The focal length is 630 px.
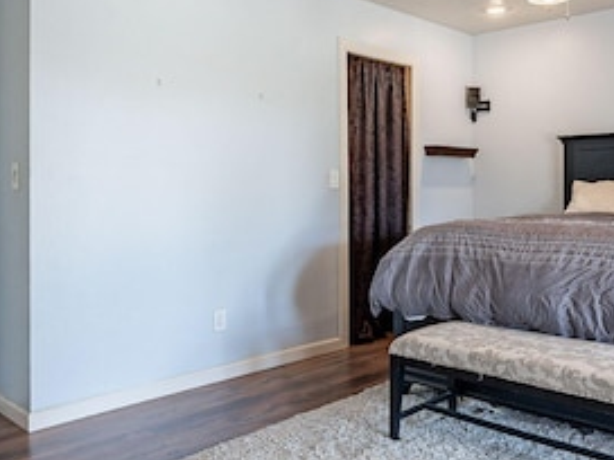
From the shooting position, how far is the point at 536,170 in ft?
16.5

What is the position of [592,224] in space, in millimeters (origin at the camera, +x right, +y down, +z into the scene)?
(1341, -29, 2827)

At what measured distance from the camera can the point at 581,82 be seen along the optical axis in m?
4.71

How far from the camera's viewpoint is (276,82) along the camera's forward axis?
13.1 feet

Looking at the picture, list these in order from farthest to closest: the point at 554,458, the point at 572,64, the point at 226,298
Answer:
the point at 572,64 > the point at 226,298 > the point at 554,458

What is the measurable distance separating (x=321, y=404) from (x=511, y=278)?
121cm

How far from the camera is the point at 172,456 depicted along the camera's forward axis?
2.74m

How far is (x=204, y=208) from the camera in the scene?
12.2 ft

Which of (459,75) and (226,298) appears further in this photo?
(459,75)

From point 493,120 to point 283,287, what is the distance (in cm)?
250

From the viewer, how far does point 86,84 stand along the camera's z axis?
3.20m

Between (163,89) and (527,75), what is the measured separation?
3083 millimetres

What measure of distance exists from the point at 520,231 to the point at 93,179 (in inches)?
82.2

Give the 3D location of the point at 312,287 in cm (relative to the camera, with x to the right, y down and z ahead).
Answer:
(6, 37, 427)

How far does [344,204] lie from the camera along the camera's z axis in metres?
4.43

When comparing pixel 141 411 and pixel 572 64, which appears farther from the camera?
pixel 572 64

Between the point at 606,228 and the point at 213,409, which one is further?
the point at 213,409

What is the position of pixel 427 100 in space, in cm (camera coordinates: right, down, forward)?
(100, -107, 502)

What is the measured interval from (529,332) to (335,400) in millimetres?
1159

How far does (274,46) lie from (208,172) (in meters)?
0.93

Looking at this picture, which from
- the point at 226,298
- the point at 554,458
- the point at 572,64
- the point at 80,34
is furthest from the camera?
the point at 572,64

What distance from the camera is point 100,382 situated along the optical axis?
3.32 meters

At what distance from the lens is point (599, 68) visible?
4.60 m
